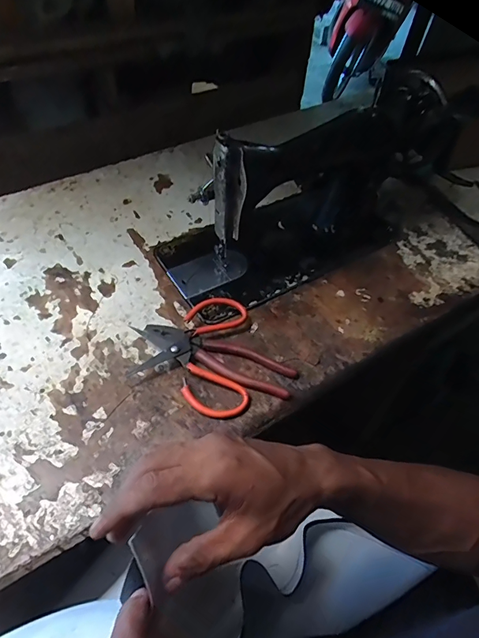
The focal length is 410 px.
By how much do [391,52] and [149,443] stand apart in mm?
2682

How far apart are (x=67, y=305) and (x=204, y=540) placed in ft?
1.297

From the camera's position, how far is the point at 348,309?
576 mm

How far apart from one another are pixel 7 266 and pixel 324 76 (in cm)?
246.6

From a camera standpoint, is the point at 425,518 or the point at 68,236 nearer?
the point at 425,518

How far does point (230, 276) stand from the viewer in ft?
1.993

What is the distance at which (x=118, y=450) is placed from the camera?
0.436 meters

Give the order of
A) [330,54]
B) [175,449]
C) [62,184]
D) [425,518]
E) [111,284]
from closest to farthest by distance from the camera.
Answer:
[175,449] → [425,518] → [111,284] → [62,184] → [330,54]

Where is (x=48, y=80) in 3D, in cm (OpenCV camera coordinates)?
(-36.5, -45.5, 78.1)

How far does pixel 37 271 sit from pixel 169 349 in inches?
10.00

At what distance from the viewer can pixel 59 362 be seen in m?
0.504

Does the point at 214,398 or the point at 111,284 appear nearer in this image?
the point at 214,398

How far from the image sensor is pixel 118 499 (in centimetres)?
26.1

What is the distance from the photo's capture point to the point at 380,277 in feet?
2.054

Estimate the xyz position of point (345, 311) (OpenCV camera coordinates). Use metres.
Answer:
(0.148, -0.010, 0.571)

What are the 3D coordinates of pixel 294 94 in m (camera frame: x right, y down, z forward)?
(0.129, -0.531, 0.969)

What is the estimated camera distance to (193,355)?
0.505 m

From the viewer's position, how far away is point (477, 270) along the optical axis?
0.650 m

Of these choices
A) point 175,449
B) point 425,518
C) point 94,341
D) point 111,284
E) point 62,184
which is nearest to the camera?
point 175,449

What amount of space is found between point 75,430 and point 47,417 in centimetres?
3.7

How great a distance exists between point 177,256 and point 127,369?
0.203m

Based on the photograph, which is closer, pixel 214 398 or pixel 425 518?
pixel 425 518

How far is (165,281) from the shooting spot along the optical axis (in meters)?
0.594
